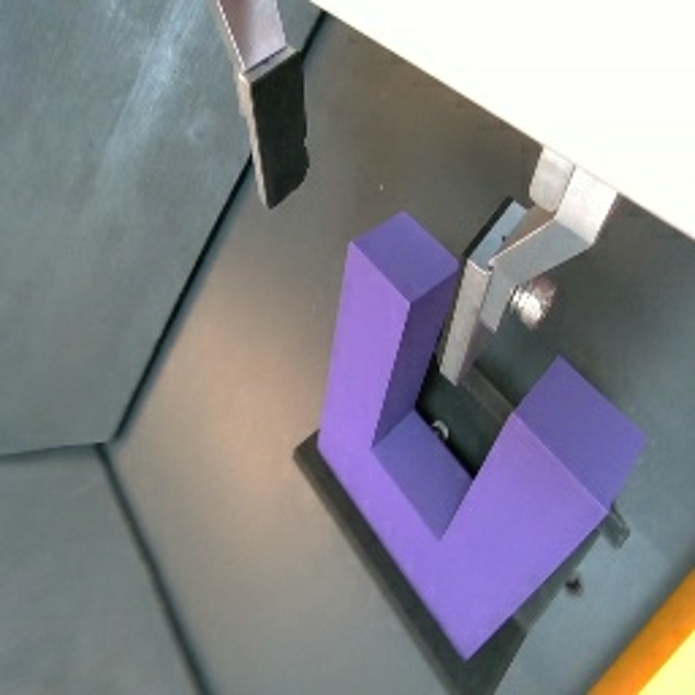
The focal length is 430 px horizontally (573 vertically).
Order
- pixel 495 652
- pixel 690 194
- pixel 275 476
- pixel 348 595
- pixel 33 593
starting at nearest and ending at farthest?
pixel 690 194
pixel 495 652
pixel 348 595
pixel 275 476
pixel 33 593

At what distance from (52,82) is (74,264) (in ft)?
0.292

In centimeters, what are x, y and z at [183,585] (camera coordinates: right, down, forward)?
(-11.1, 12.7, 29.9)

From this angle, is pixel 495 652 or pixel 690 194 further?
pixel 495 652

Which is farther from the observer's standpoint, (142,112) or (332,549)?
(142,112)

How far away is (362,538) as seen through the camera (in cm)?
20.0

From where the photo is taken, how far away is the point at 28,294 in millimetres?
301

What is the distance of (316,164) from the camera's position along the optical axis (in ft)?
0.914

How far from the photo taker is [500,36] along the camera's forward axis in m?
0.063

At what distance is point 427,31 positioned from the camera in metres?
0.071

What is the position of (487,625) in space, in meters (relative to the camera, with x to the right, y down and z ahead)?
(0.056, 0.080, 0.161)

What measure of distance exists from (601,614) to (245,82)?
0.702 feet

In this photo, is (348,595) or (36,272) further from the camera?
(36,272)

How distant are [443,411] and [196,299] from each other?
197mm

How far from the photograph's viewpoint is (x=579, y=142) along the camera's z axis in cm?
6.1

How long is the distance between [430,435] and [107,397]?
260 mm

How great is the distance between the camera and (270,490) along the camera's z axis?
0.891ft

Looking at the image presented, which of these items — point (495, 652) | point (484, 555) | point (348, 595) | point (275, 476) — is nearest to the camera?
point (484, 555)

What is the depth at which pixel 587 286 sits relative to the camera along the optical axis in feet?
0.651

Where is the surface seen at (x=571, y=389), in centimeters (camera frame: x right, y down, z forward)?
(7.2, 1.0, 13.1)

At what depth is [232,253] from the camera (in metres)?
0.306

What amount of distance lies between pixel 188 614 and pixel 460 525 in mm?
224

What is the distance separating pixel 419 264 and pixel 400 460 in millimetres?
68
